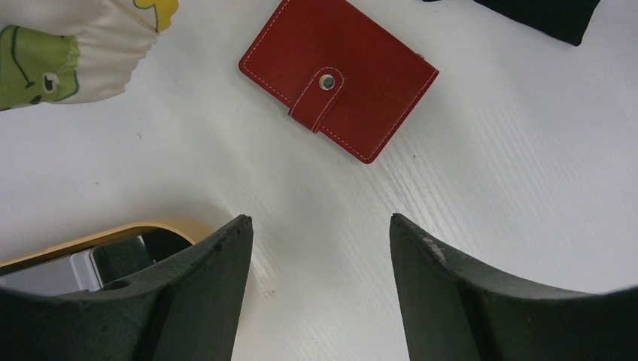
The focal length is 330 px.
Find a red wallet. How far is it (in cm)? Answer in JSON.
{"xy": [350, 80], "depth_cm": 19.9}
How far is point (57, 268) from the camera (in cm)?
18.7
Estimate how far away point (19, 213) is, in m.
0.215
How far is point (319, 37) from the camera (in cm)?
19.9
